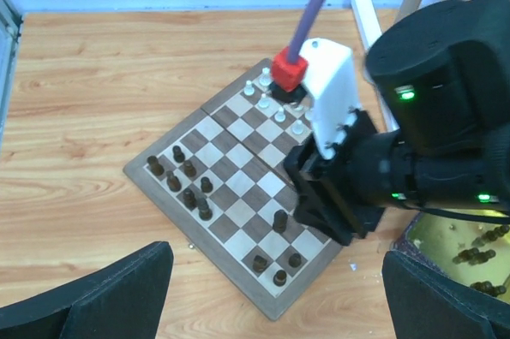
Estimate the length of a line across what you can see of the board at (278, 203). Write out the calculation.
Actual span ≈ 28.9 cm
Opposite edges: (192, 112), (332, 260)
Span in pixels = √((332 - 192)² + (260 - 112)²) = 204 px
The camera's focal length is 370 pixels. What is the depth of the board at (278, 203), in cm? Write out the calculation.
Depth = focal length · actual span / span in pixels = 370 · 28.9 / 204 = 52.4 cm
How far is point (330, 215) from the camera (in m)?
0.30
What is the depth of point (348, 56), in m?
0.25
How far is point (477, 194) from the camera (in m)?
0.21
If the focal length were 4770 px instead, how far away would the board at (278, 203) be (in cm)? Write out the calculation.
Depth = focal length · actual span / span in pixels = 4770 · 28.9 / 204 = 675.8 cm
